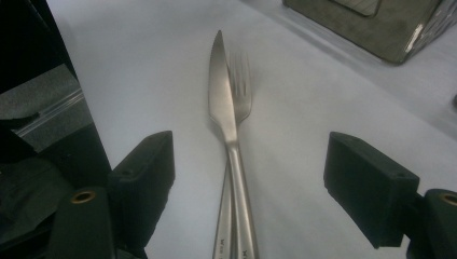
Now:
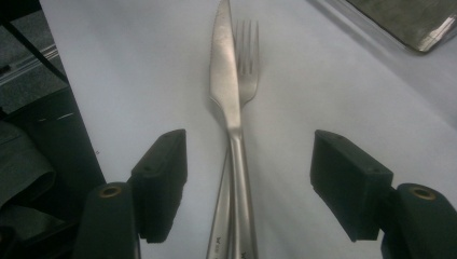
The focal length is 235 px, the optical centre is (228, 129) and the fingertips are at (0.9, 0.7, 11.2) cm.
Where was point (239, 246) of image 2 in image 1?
[241, 246]
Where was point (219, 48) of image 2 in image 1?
[215, 76]
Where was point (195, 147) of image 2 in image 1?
[199, 161]
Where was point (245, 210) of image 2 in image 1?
[244, 213]
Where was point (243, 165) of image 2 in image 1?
[241, 174]
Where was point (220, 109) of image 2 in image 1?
[219, 127]
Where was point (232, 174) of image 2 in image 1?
[231, 182]
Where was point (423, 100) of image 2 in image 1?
[402, 104]
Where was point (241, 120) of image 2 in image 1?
[238, 134]
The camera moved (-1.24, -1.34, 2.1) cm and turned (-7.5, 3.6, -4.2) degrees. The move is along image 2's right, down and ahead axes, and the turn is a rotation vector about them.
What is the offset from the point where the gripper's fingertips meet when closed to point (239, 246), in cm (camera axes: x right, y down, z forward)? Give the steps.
Match in image 1: (241, 246)
Lens distortion: small
Without the rotation = (241, 246) rotated by (7.5, -3.6, 4.2) degrees = (219, 210)
Shift in y = 210 − 246 = -36 px
Pixels from centre = 210 − 129 = 81 px
Depth = (focal length × move down − pixels from centre × move ahead) / shift = (235 × (-1.34) − 81 × 2.1) / (-36) = (-314.9 − 170.1) / (-36) = -485 / (-36) = 13.5 cm
Right of the camera = (x − centre x) × depth / focal length = (239 − 228) × 13.5 / 235 = 0.6 cm
Down from the camera = (y − centre y) × depth / focal length = (246 − 129) × 13.5 / 235 = 6.7 cm
From the fingertips = (right, down, depth) − fingertips = (0.6, 6.7, 13.5) − (0.9, 0.7, 11.2) = (-0.3, 6.0, 2.3) cm
Is that point where the fingertips would close? no
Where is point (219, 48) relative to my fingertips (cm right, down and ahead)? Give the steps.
Match in image 1: (215, 76)
Lens distortion: small
Without the rotation = (215, 76) rotated by (7.5, -3.6, 4.2) degrees = (205, 41)
Shift in x = 205 − 219 = -14 px
Pixels from centre = 205 − 228 = -23 px
Depth = (focal length × move right − pixels from centre × move ahead) / shift = (235 × (-1.24) − (-23) × 2.1) / (-14) = (-291.4 − (-48.3)) / (-14) = -243.1 / (-14) = 17.4 cm
Right of the camera = (x − centre x) × depth / focal length = (219 − 228) × 17.4 / 235 = -0.7 cm
Down from the camera = (y − centre y) × depth / focal length = (48 − 129) × 17.4 / 235 = -6.0 cm
From the fingertips = (right, down, depth) − fingertips = (-0.7, -6.0, 17.4) − (0.9, 0.7, 11.2) = (-1.6, -6.7, 6.2) cm
Is that point where the fingertips would close? no
